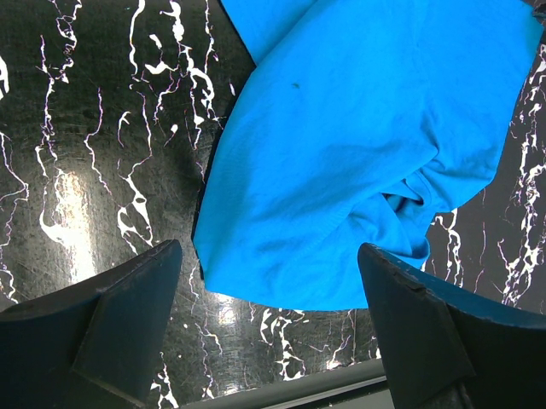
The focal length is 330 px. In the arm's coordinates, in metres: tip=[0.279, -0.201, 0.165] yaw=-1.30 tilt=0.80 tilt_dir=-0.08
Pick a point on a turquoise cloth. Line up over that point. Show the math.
Turquoise cloth: pixel (372, 98)
Spot straight below the gripper: (218, 211)
Gap right in the picture ~ 0.136 m
Gap up in the picture ~ 0.098 m
Picture right, in the arm's axes = (cos(yaw), sin(yaw)) = (cos(-1.30), sin(-1.30)) = (0.267, -0.964)
Picture up, in the arm's axes = (-sin(yaw), cos(yaw)) = (0.964, 0.267)
Move = gap right * picture right + gap up * picture up = 0.136 * (0.267, -0.964) + 0.098 * (0.964, 0.267) = (0.131, -0.105) m
Goal = tip + move = (0.279, -0.201) + (0.131, -0.105) = (0.410, -0.306) m
Length of the move = sqrt(0.131**2 + (-0.105)**2) = 0.168 m
Already lined up (within 0.02 m)? 0.168 >= 0.02, so no
